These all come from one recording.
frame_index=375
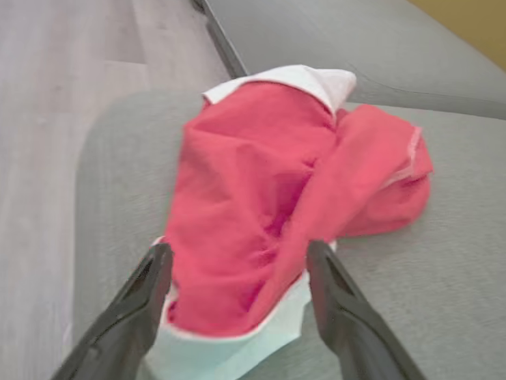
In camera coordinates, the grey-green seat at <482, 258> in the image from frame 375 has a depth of 27.8 cm.
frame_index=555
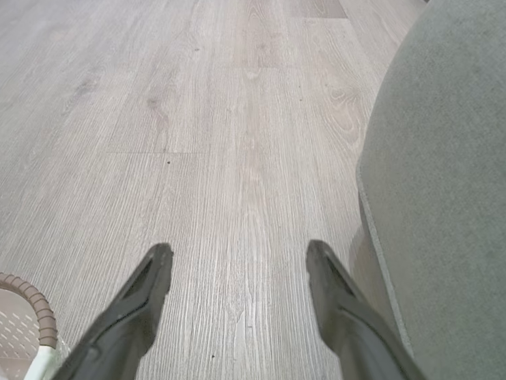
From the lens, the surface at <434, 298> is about 22.9 cm away.
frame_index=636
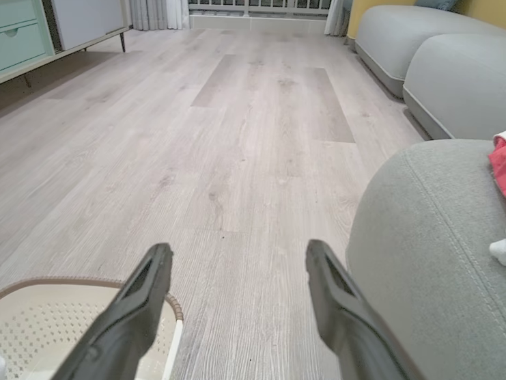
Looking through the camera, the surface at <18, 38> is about 145.5 cm away.
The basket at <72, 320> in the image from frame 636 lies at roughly 53.7 cm from the camera.
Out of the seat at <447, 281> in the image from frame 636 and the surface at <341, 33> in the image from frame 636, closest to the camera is the seat at <447, 281> in the image from frame 636.
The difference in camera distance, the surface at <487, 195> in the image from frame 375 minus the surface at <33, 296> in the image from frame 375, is -17.1 cm.
